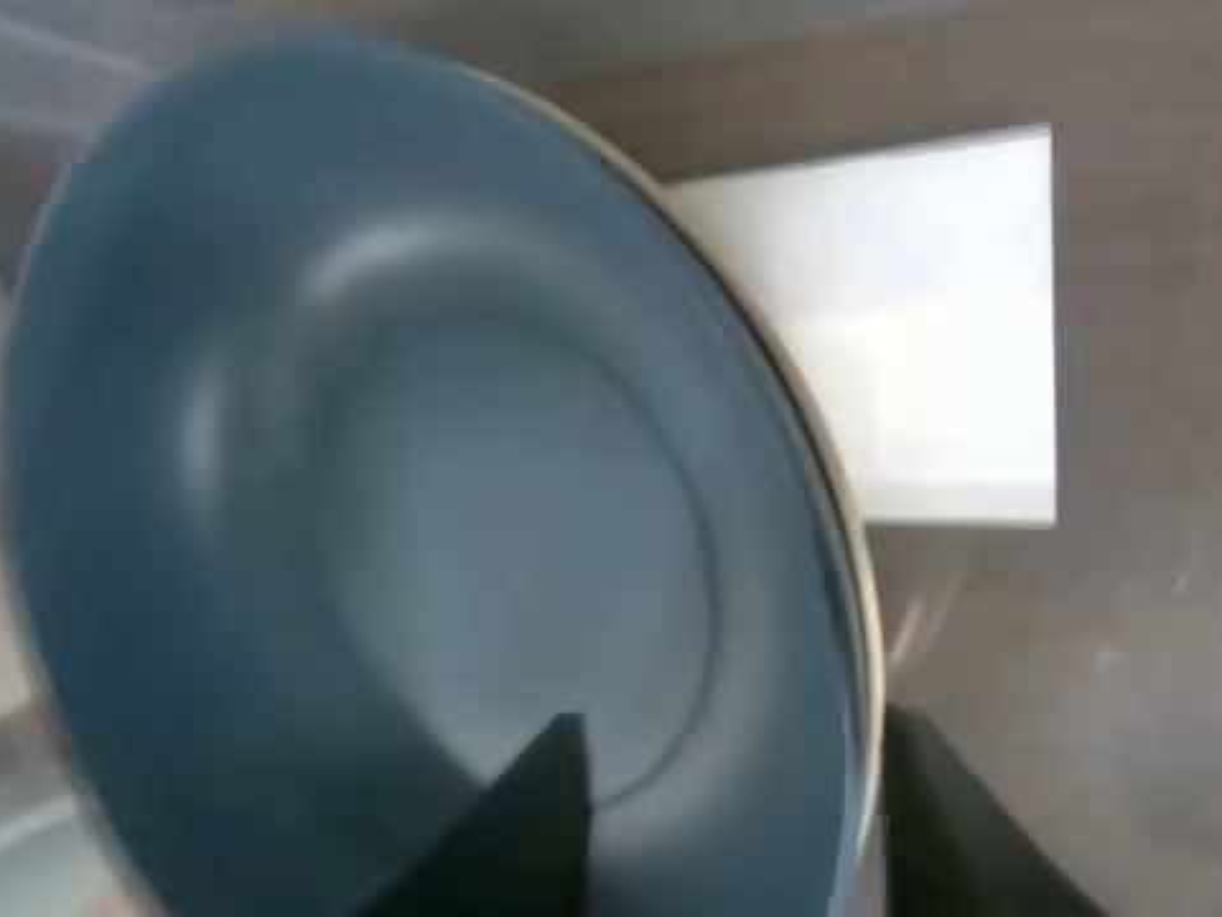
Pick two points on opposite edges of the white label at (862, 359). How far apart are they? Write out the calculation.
Physical size ~ 7.2 cm
Edges: (857, 156), (867, 517)
Size in the image = sqrt((867 - 857)**2 + (517 - 156)**2) = 361 px
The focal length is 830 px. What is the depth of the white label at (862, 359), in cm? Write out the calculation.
Depth = focal length * physical size / size in the image = 830 * 7.2 / 361 = 16.6 cm
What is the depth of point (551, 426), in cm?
19.0
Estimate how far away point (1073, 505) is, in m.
0.158
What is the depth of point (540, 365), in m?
0.186
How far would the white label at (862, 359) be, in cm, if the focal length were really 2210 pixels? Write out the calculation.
Depth = focal length * physical size / size in the image = 2210 * 7.2 / 361 = 44.1 cm
